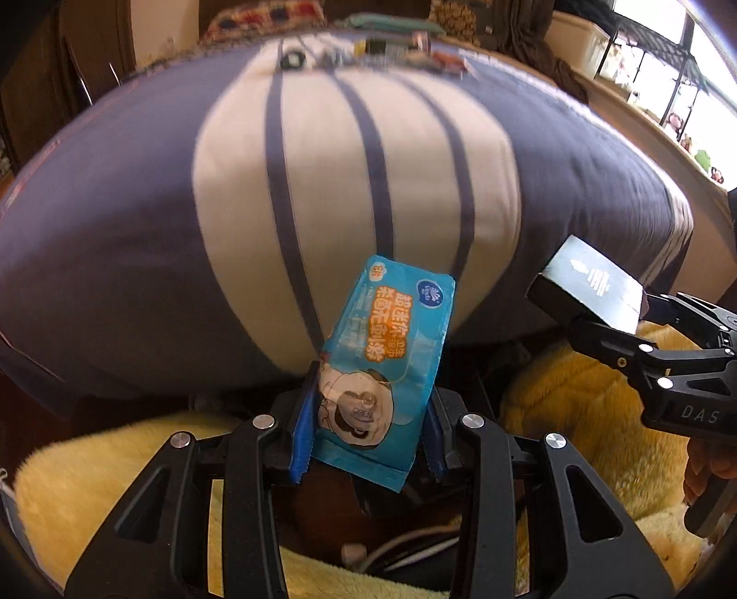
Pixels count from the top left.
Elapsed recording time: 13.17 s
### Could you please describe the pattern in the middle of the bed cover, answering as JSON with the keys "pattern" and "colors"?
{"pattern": "stripes", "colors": ["cream", "dark blue"]}

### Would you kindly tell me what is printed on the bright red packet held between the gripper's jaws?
The packet held in the jaws is actually blue, and it has orange and white lettering and a cartoon character printed on it.

### Determine whether the blue wipes packet near column 387, row 360 is narrower than 2.6 cm. Reply YES or NO.
NO.

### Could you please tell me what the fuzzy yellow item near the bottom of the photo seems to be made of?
Soft, plush fabric

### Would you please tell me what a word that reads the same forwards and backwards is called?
A word that reads the same forwards and backwards is called a palindrome.

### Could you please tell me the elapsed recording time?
13.17 s

